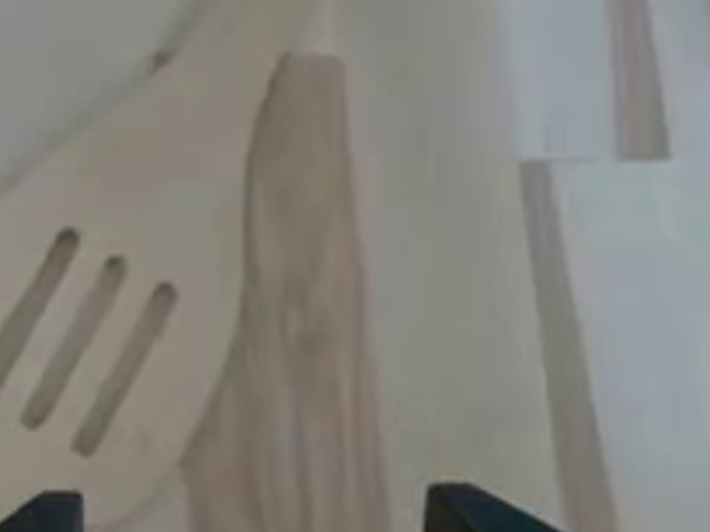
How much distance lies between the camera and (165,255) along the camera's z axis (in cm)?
25.0

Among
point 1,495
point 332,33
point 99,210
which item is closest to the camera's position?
point 1,495

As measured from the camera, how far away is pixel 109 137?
25.1 cm

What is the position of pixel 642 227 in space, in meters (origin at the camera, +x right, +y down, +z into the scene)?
(0.070, -0.009, 0.299)

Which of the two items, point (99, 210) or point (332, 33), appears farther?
point (332, 33)

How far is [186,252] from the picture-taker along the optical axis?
0.252m

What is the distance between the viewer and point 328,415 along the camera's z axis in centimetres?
25.6

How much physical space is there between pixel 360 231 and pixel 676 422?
0.301 ft

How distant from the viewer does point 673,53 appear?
12.39 inches

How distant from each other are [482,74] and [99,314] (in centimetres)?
11.5

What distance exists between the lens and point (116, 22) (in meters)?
0.259

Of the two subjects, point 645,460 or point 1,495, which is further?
point 645,460

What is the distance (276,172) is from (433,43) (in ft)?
0.179

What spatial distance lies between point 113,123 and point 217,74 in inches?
1.12

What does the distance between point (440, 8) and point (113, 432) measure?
5.29 inches

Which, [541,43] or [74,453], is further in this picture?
[541,43]

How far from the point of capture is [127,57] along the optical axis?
25.8 cm

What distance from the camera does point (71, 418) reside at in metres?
0.233

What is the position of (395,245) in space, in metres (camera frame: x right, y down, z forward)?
(0.008, -0.005, 0.272)

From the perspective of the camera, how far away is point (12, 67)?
9.74 inches

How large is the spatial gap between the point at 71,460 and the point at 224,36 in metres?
0.106

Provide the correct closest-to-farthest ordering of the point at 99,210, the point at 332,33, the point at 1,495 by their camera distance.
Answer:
the point at 1,495 < the point at 99,210 < the point at 332,33

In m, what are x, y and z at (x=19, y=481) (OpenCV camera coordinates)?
(-0.070, 0.045, 0.226)
